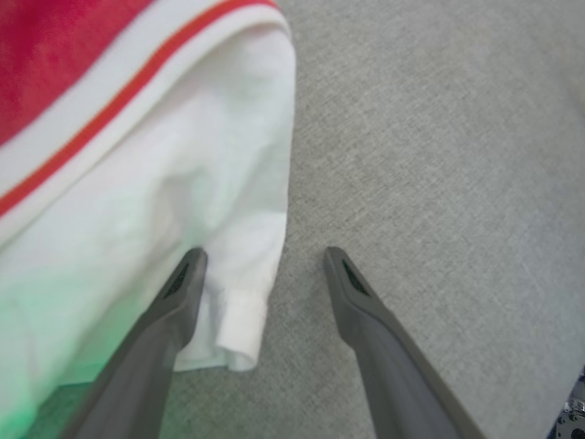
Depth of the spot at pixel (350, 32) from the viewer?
13.2 cm.
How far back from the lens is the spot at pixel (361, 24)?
13.2 cm.
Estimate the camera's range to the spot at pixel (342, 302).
8.3 cm.
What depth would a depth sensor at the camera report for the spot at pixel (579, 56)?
16.7 cm.
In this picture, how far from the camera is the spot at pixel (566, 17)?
17.6 cm.
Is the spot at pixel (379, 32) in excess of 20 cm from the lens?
No.
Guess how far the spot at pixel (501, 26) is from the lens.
15.6 cm.
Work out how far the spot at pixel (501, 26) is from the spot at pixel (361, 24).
8.0 cm.
